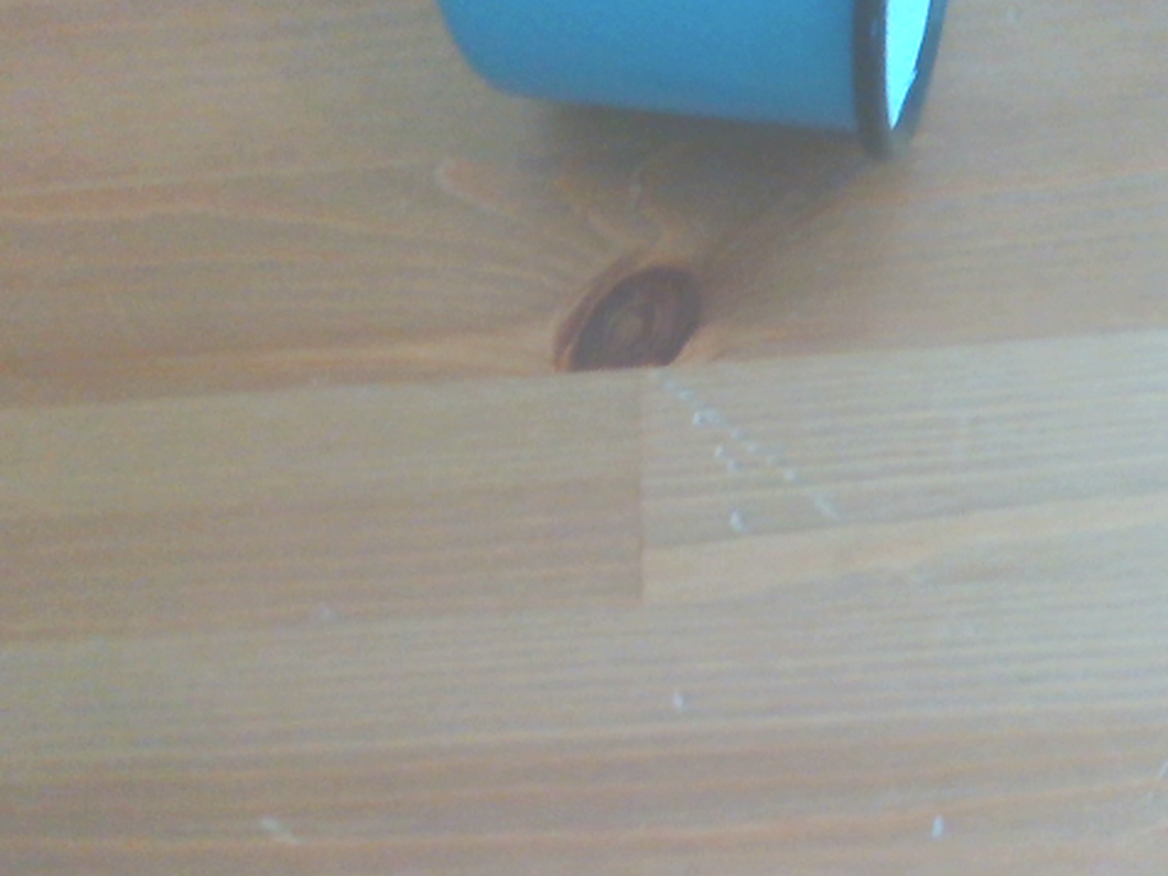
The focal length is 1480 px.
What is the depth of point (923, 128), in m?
0.30
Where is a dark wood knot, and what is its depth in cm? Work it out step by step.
Location: (626, 320)
Endpoints: (568, 325), (700, 310)
Apparent span = sqrt((700 - 568)^2 + (325 - 310)^2) = 133 px
Real span ≈ 2.6 cm
Depth = focal length * real span / apparent span = 1480 * 2.6 / 133 = 28.9 cm
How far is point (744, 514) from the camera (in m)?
0.28
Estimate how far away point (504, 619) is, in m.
0.28
